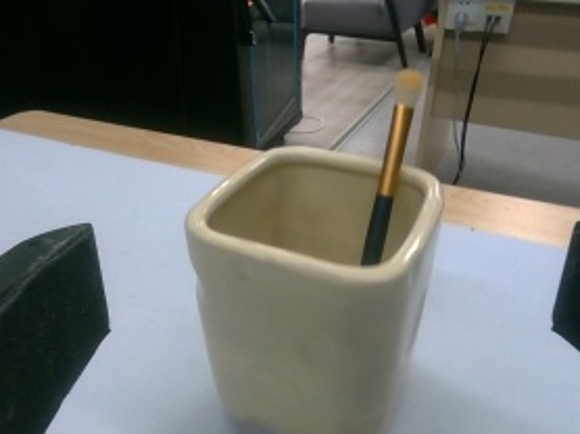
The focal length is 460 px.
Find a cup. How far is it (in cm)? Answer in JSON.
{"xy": [309, 316], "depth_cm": 14.7}
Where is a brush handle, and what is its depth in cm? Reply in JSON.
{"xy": [380, 220], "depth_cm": 18.4}
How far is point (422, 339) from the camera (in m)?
0.257
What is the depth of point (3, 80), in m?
1.225
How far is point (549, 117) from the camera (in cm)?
133.7
